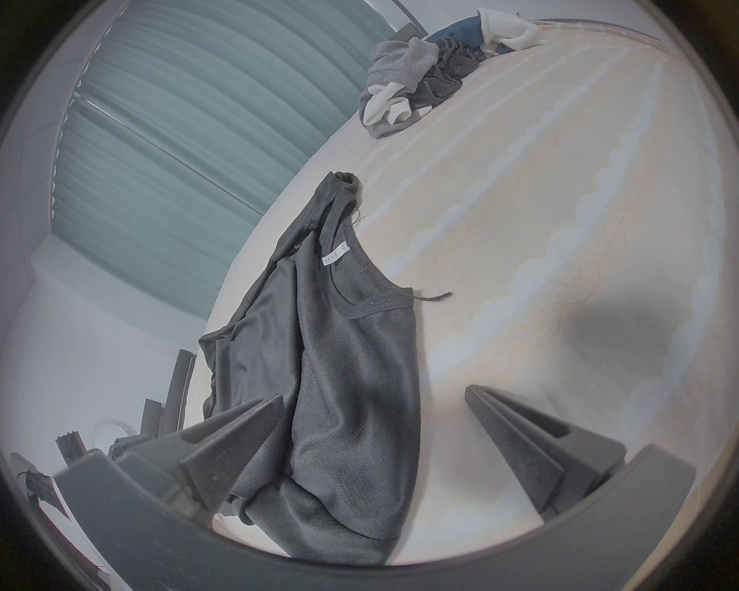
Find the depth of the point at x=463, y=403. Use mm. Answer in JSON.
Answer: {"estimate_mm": 80}
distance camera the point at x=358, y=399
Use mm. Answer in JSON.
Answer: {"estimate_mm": 108}
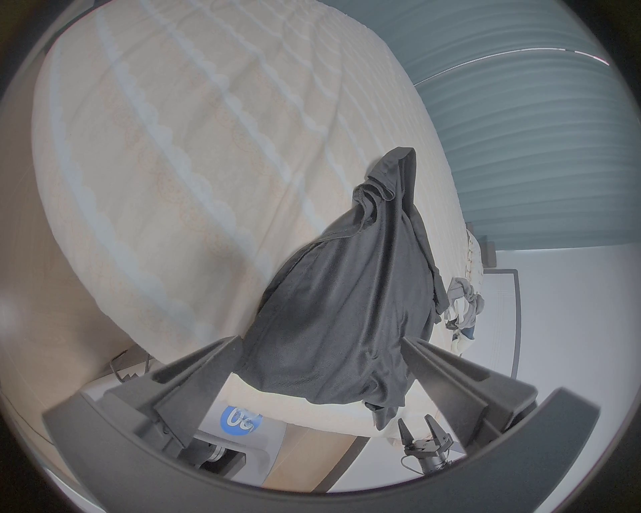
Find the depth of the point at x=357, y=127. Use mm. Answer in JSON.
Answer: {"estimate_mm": 240}
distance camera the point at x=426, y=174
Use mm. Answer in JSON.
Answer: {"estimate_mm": 468}
